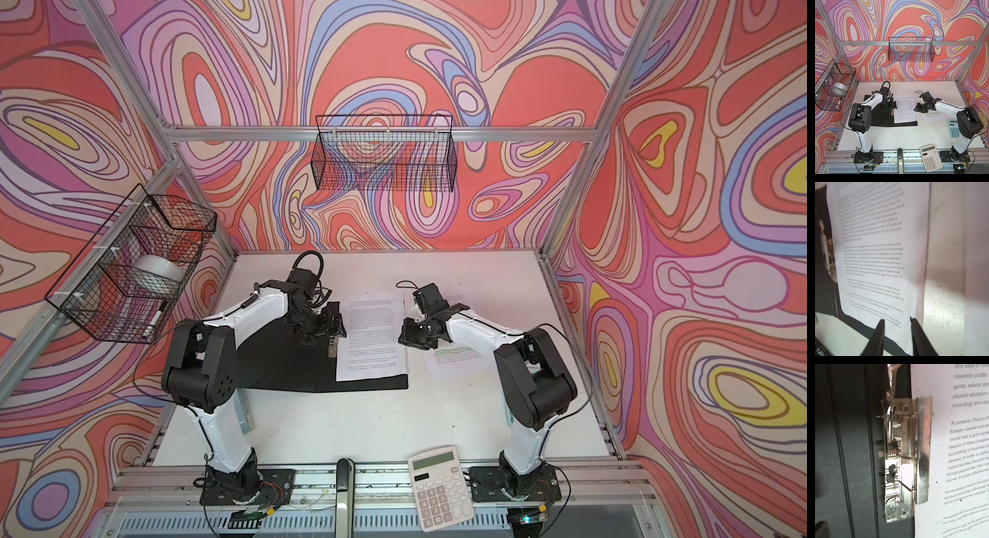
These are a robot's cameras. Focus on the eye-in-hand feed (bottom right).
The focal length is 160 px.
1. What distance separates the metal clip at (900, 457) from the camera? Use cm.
11.6 centimetres
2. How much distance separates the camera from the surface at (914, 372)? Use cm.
10.2 centimetres
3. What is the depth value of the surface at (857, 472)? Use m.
0.120 metres
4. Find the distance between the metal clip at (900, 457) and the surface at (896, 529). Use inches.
2.9 inches
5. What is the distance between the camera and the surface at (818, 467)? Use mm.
110 millimetres
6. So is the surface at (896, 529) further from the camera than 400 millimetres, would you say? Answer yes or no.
No
